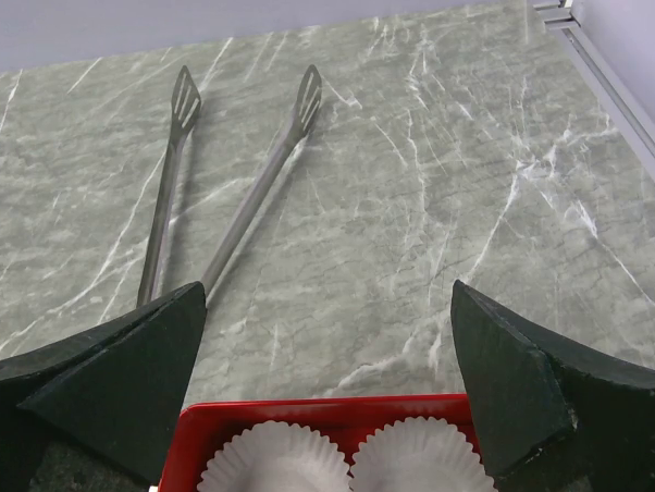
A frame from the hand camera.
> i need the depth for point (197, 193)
34.2 centimetres
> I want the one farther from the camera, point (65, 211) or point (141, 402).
point (65, 211)
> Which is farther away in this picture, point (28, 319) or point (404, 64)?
point (404, 64)
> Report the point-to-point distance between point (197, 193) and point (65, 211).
10.9 centimetres
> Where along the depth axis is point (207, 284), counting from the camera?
29.3 centimetres
